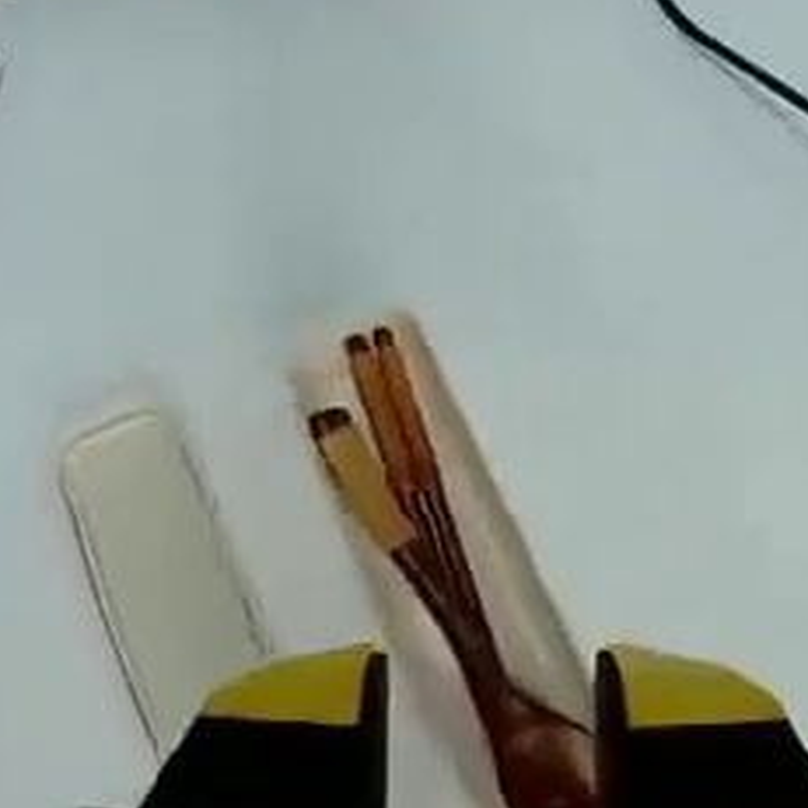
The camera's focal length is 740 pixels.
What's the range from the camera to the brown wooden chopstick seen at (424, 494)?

24.5 centimetres from the camera.

